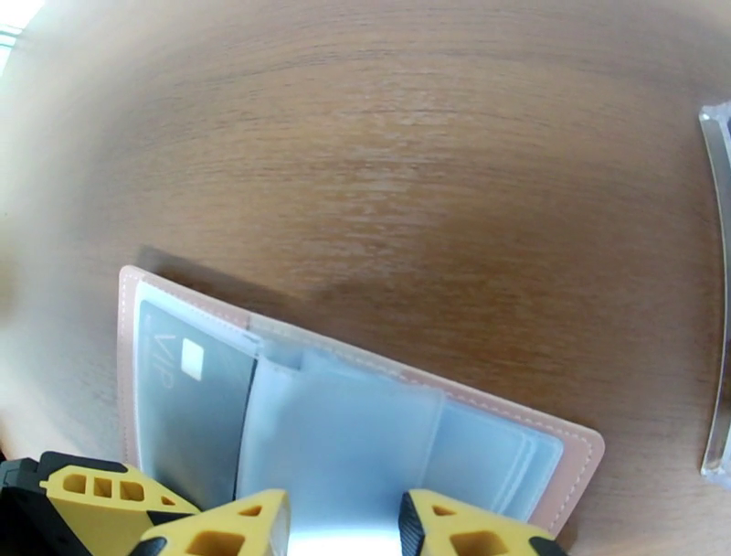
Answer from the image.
Is point (x=612, y=272) set back farther from the camera than point (x=268, y=67)? True or false?
False.
Is point (x=386, y=494) more than 18 cm from where the picture was taken? True or false?
False.
distance camera point (x=173, y=5)
[centimeters]
Roughly 11.6 cm.
